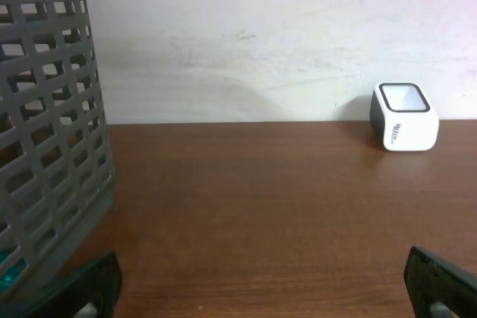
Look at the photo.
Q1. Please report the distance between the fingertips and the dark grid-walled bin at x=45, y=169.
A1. 23.5cm.

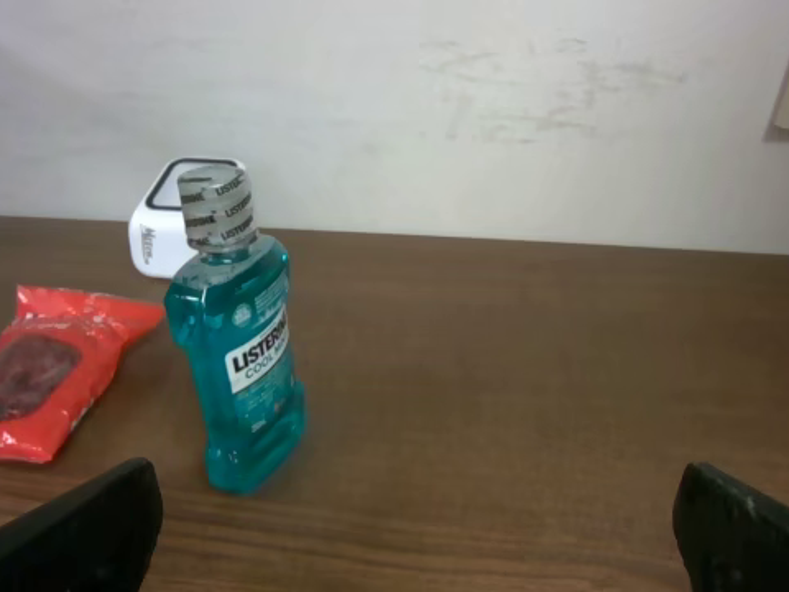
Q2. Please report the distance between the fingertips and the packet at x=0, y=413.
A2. 32.4cm.

